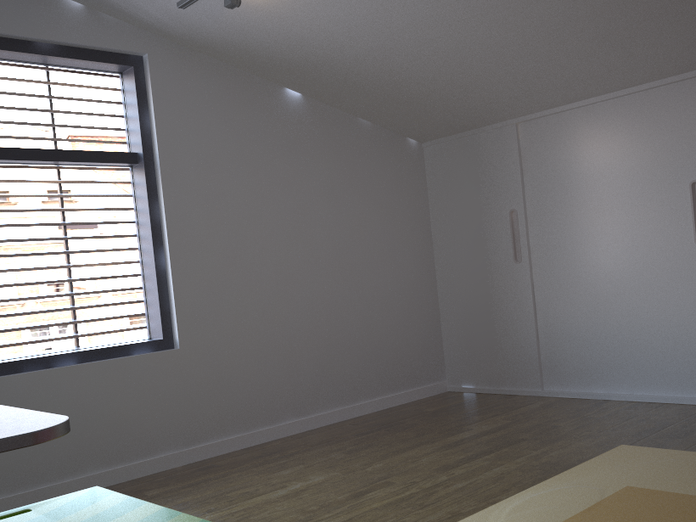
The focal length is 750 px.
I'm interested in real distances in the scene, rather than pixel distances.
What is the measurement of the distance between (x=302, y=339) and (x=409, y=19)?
189 centimetres

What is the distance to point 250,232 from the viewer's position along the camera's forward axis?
4.26 metres

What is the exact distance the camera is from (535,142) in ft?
15.5

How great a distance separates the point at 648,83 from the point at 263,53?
6.87ft

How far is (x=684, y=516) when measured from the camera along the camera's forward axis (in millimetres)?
2378

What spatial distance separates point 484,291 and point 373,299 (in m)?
0.76

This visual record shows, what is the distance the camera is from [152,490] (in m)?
3.39

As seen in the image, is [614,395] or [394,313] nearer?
[614,395]

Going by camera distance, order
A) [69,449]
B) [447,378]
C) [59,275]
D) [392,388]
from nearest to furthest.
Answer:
[69,449] → [59,275] → [392,388] → [447,378]

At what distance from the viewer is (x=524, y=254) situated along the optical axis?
188 inches

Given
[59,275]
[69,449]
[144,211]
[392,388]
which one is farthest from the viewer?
[392,388]

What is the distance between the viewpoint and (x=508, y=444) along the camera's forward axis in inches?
141

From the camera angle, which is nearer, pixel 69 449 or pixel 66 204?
pixel 69 449

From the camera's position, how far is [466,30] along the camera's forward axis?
3.71 m

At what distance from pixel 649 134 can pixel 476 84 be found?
99 centimetres

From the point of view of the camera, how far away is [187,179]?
400 cm

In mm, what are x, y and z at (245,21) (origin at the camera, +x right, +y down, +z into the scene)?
(-504, -1177, 3759)

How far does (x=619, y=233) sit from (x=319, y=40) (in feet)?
6.59

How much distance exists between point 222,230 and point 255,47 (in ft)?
3.24

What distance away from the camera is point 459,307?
5183 mm

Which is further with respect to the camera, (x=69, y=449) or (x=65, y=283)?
(x=65, y=283)

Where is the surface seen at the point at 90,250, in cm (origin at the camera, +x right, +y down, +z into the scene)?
(-130, -5, 379)

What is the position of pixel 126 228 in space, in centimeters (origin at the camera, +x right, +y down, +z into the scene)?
(-116, -17, 393)
